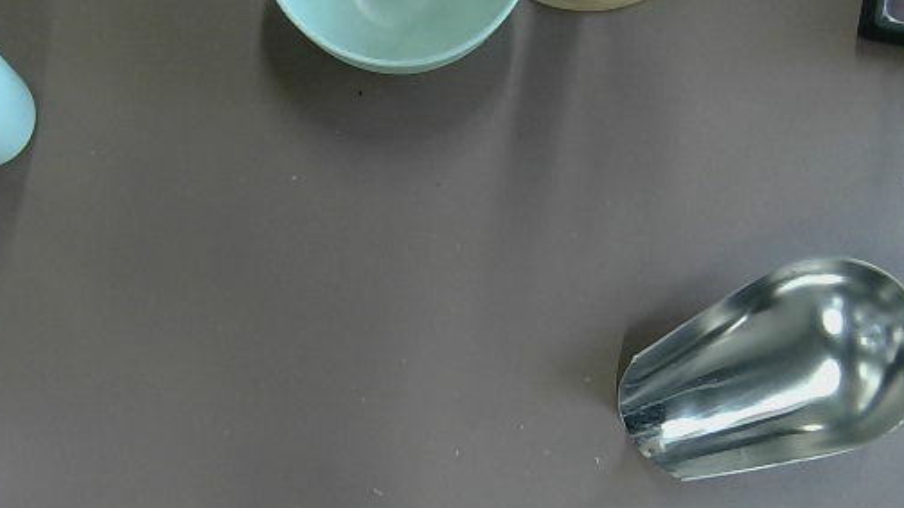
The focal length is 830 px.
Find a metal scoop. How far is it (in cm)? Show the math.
Location: (802, 367)
Edges: (801, 263), (837, 452)
Size in pixels = sqrt((837 - 801)^2 + (452 - 263)^2) = 192 px
Real size ≈ 9.6 cm
Distance = focal length * real size / size in pixels = 830 * 9.6 / 192 = 41.5 cm
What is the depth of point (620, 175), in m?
0.449
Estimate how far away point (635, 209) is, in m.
0.448
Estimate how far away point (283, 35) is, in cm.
45.1
